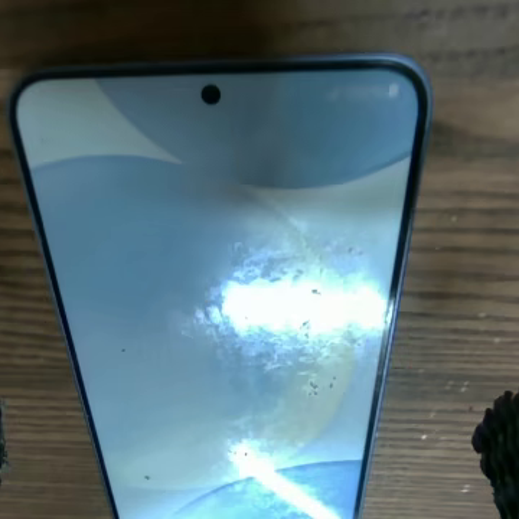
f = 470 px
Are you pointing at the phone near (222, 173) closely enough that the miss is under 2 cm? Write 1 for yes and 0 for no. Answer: 0
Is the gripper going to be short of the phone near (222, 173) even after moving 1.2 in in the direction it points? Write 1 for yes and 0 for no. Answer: 0
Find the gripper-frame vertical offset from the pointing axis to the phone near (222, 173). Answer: up 4.8 cm
